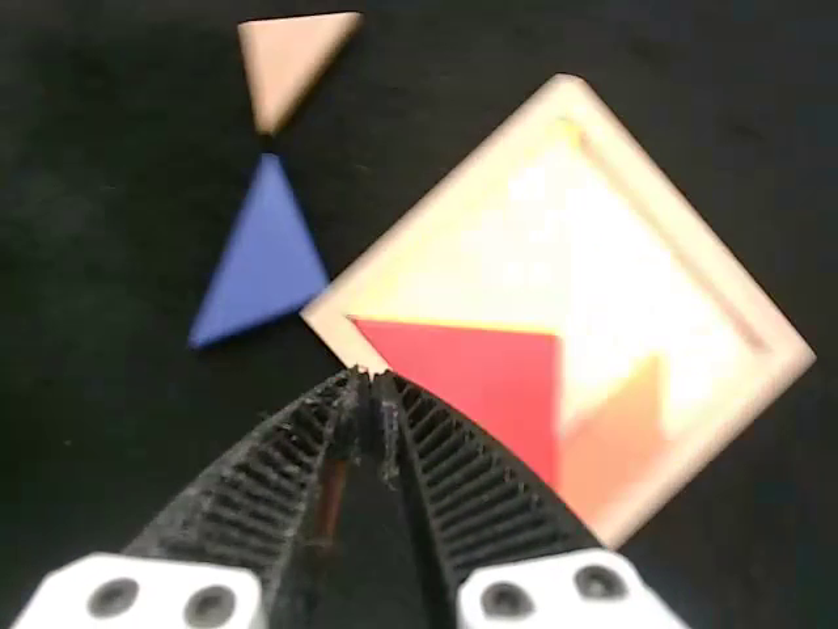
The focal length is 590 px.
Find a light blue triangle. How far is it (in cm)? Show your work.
Position in the image: (269, 271)
Endpoints: (225, 247), (324, 287)
Apparent span = sqrt((324 - 225)**2 + (287 - 247)**2) = 107 px
Physical span ~ 3.4 cm
Distance from the camera = focal length * physical span / apparent span = 590 * 3.4 / 107 = 18.7 cm
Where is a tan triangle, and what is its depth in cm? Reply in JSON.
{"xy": [286, 51], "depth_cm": 19.5}
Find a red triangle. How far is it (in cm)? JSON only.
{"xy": [495, 376], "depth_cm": 19.9}
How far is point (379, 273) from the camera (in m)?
0.20
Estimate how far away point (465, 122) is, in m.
0.20
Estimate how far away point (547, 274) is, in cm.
20.1
